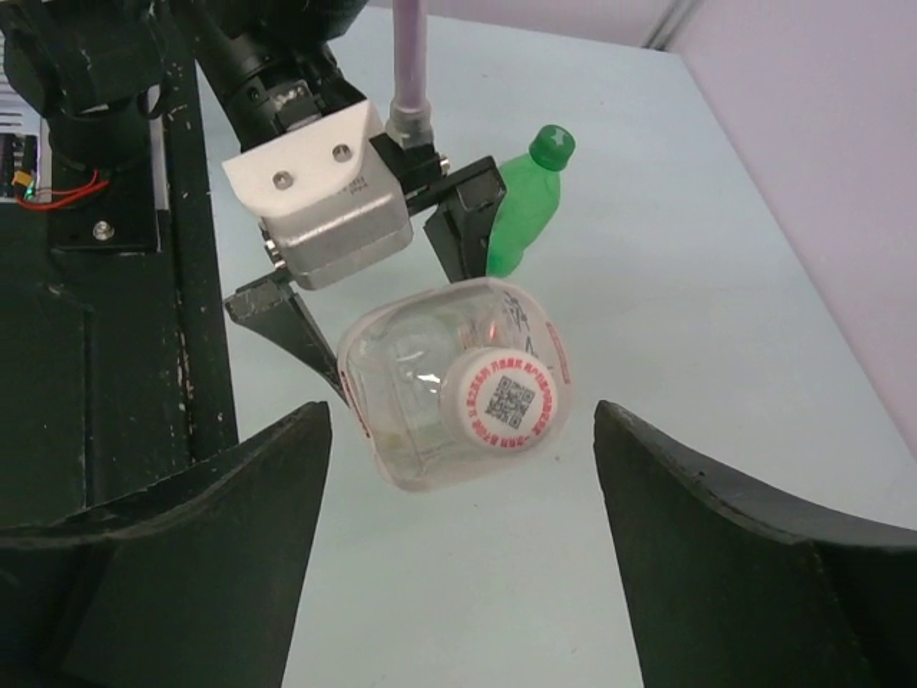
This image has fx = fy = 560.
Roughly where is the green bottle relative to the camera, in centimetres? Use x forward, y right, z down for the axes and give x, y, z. 44.7, 5.3, -11.4
